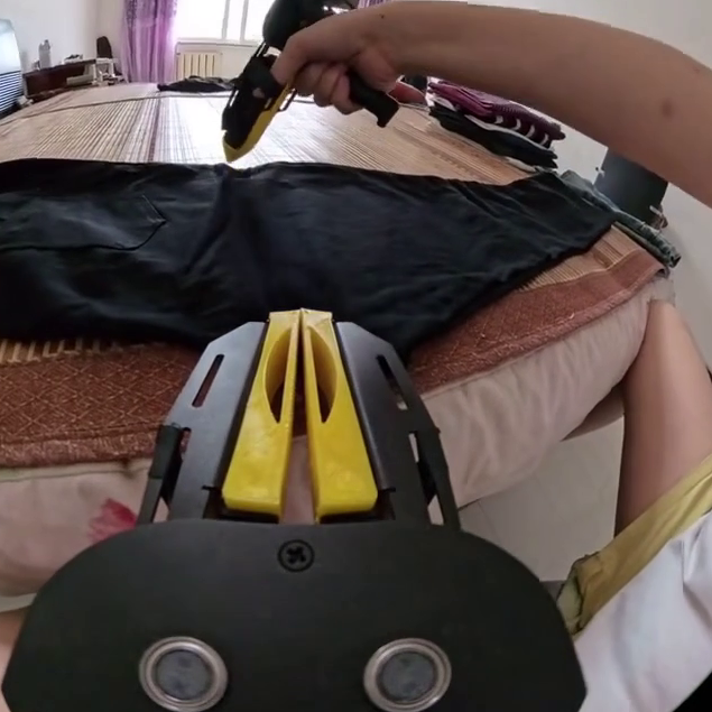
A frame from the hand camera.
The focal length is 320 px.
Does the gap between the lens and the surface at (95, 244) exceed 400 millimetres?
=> No.
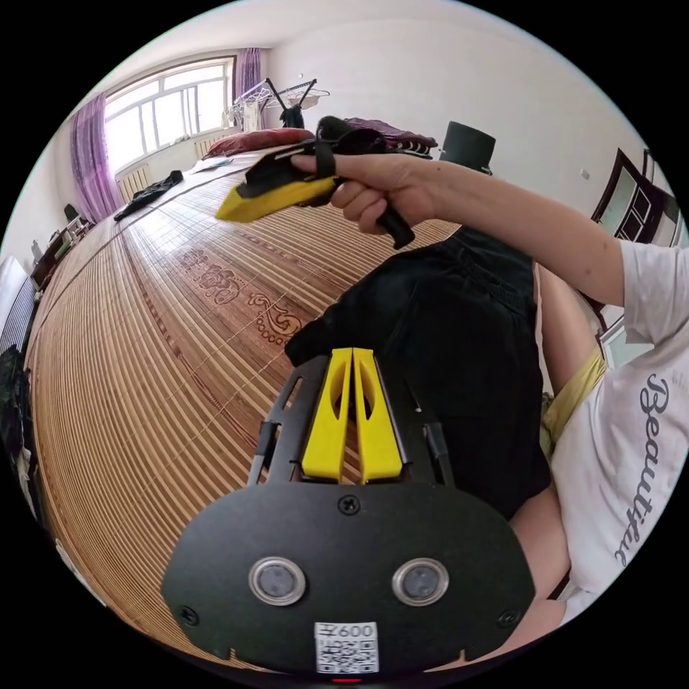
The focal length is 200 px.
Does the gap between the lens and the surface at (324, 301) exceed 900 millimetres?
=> No.
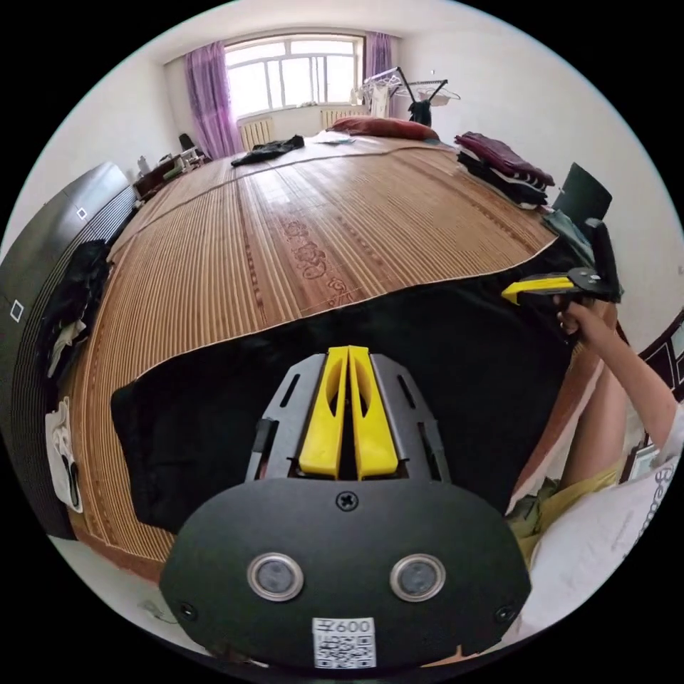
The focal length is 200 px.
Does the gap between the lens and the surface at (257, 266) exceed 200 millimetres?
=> Yes.
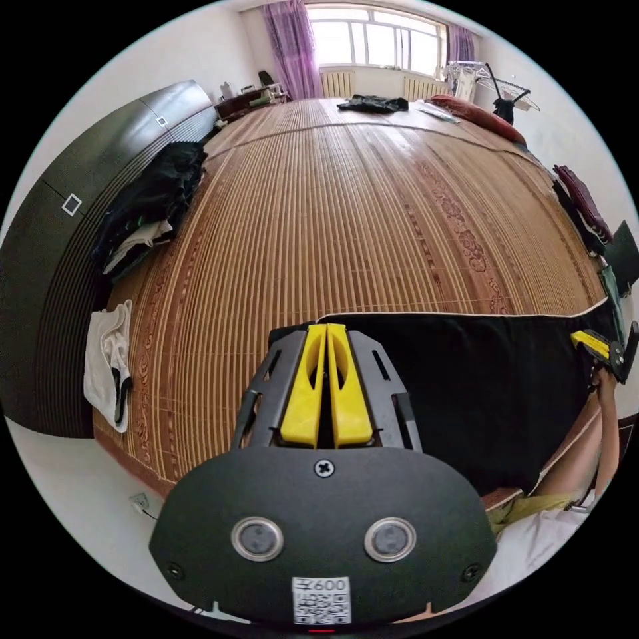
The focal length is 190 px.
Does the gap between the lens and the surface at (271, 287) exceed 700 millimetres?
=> No.
